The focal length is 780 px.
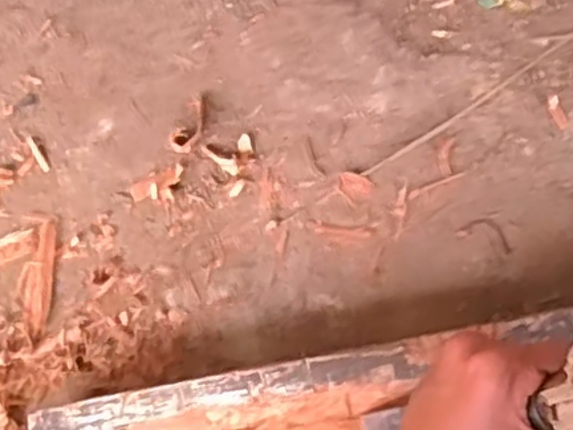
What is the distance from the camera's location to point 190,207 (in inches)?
22.42

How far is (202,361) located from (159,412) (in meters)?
0.07

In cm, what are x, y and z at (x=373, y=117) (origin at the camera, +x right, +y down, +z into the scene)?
(6.7, -7.5, 59.3)

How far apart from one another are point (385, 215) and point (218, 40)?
0.18m

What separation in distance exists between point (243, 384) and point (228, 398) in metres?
0.01

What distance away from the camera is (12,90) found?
586mm

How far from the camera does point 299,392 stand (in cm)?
49.1

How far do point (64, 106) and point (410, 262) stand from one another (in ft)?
0.92

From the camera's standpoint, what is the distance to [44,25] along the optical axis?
1.938 ft

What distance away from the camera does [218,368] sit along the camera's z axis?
21.78 inches

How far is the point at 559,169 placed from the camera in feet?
1.89

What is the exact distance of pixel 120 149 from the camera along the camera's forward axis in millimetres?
582

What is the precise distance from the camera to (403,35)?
59.5cm

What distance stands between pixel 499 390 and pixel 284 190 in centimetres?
23.9

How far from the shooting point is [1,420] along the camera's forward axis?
54.1 cm

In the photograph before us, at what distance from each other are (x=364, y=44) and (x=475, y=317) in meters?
0.22

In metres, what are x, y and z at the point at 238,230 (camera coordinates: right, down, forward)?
(-0.035, 0.011, 0.567)

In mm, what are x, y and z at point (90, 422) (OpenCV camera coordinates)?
(-120, 127, 490)
